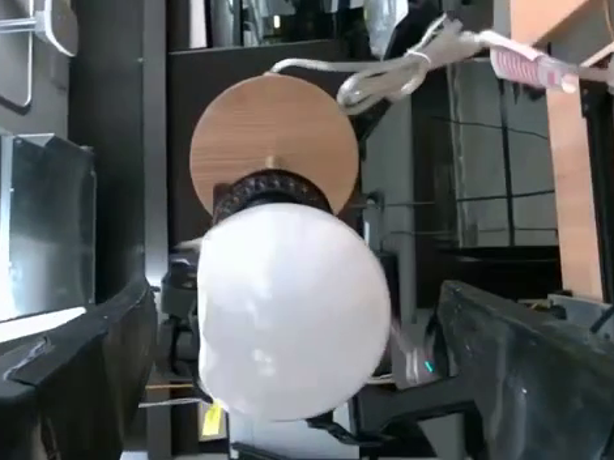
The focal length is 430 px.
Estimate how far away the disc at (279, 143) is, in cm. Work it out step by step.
Actual size ≈ 13.7 cm
Endpoints: (191, 143), (357, 143)
Size in the image = 357 - 191 = 166 px
Distance = focal length × actual size / size in the image = 430 × 13.7 / 166 = 35.5 cm
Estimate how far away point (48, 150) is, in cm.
257.1
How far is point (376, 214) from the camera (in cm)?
104.3
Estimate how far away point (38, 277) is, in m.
2.494
